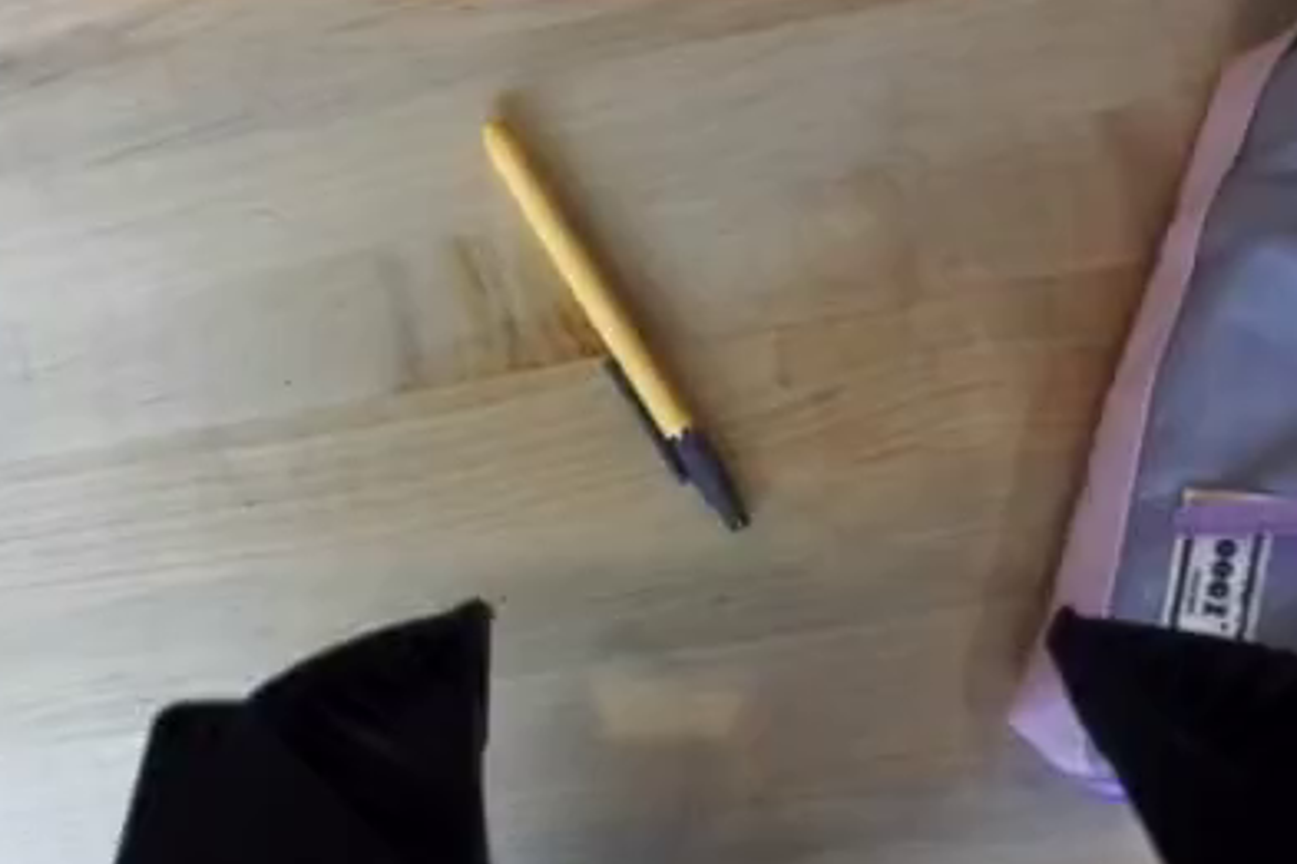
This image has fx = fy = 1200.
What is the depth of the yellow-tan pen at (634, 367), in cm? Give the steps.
Physical size ≈ 14.5 cm
Edge pixels: (484, 129), (737, 529)
Apparent size = sqrt((737 - 484)^2 + (529 - 129)^2) = 473 px
Distance = focal length * physical size / apparent size = 1200 * 14.5 / 473 = 36.8 cm
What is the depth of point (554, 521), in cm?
36.8
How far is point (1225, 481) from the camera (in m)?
0.298
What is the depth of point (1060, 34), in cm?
36.2
